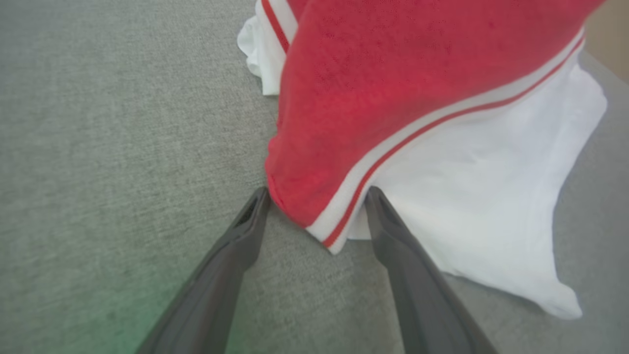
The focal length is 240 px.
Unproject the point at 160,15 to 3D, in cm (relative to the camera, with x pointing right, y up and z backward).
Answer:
(-8.1, 9.1, -12.1)

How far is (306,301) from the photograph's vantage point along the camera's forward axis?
8.3 centimetres

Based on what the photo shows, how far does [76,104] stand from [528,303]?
21.2cm

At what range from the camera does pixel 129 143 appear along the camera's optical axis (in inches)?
3.51

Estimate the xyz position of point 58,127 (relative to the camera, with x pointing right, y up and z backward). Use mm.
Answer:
(-101, 24, -88)

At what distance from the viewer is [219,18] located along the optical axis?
0.128m

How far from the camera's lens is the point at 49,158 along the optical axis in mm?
84

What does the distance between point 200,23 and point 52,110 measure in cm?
7.9

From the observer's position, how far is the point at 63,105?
0.299 feet

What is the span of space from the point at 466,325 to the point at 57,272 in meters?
0.119

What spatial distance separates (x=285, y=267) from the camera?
0.087m

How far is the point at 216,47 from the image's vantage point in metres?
0.118

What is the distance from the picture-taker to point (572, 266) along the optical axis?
0.114 metres
